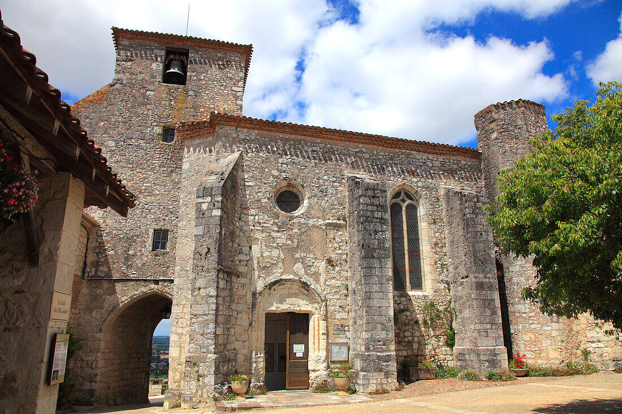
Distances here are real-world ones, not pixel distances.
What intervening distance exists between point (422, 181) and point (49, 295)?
39.2ft

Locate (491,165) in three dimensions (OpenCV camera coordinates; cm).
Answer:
(672, -154, 1462)

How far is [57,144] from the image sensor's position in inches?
191

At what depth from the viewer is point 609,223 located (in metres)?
6.05

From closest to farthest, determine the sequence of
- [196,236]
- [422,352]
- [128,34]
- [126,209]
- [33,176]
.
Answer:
[33,176] → [126,209] → [196,236] → [422,352] → [128,34]

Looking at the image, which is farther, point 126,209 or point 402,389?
point 402,389

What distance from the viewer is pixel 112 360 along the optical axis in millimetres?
12781

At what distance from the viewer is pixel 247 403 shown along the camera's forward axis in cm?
920

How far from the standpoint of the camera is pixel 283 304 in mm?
11617

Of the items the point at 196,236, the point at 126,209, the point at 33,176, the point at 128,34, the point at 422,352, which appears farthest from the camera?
the point at 128,34

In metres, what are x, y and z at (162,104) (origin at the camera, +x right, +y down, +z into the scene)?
(-5.62, -3.88, 14.83)

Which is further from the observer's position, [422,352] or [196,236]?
[422,352]

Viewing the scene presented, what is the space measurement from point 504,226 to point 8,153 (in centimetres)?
759

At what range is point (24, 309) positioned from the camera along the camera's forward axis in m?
4.80

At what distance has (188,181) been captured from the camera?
12.4m

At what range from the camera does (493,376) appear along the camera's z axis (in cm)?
1132

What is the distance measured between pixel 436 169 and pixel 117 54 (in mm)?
13008

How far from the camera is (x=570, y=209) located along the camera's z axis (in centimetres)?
622

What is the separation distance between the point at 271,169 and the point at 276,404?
6.80 metres

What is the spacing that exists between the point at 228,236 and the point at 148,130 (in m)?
6.09

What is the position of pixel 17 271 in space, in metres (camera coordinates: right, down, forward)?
(-3.68, 0.82, 4.91)

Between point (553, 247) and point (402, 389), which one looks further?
point (402, 389)

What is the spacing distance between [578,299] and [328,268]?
684 centimetres
